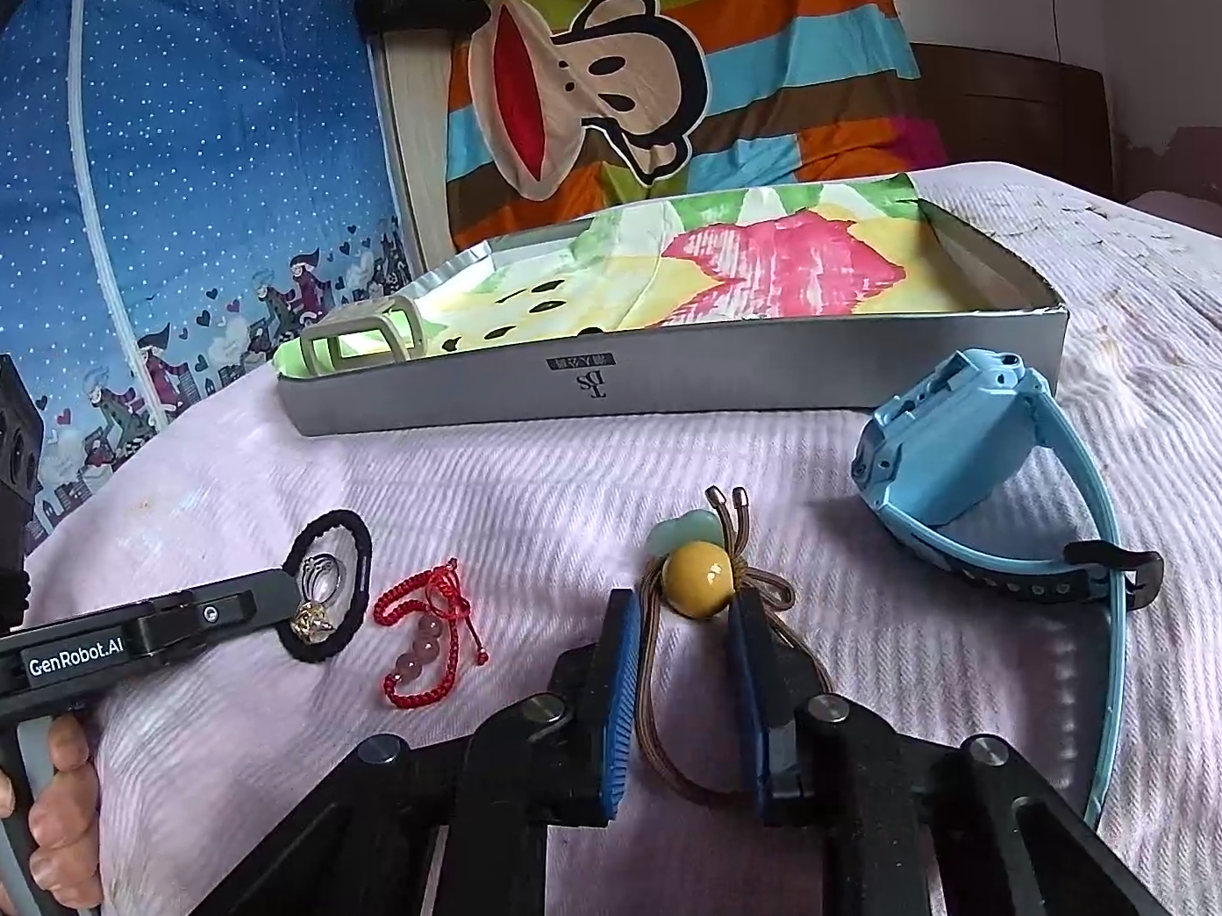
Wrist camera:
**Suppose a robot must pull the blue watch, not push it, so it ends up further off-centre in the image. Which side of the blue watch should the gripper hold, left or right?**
Right.

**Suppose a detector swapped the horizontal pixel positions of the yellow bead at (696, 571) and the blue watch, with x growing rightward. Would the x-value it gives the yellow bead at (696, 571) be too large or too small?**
Too large.

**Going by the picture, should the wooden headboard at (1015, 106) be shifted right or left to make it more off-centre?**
Right.

